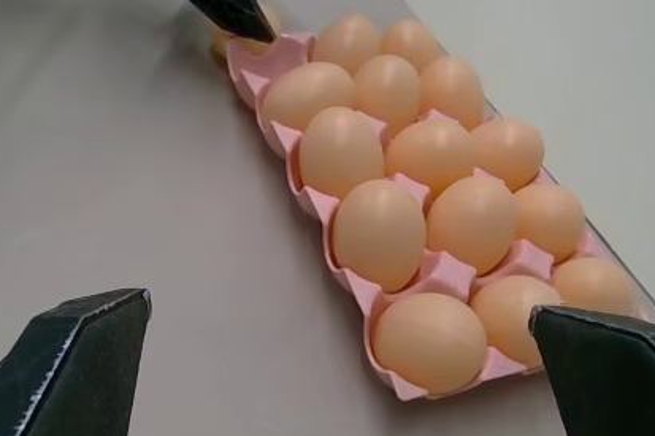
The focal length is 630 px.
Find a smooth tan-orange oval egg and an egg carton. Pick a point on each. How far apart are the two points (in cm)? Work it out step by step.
Smooth tan-orange oval egg: at (427, 338), depth ~ 22.7 cm
Egg carton: at (441, 275), depth ~ 25.9 cm
Offset in the image plane ~ 2.6 cm
Depth offset = 25.9 - 22.7 = 3.2 cm
Straight-line distance = sqrt(offset in the image plane**2 + depth offset**2) = sqrt(2.6**2 + 3.2**2) = 4.1 cm
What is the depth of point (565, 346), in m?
0.094
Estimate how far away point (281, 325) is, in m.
0.263
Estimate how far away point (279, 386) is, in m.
0.241
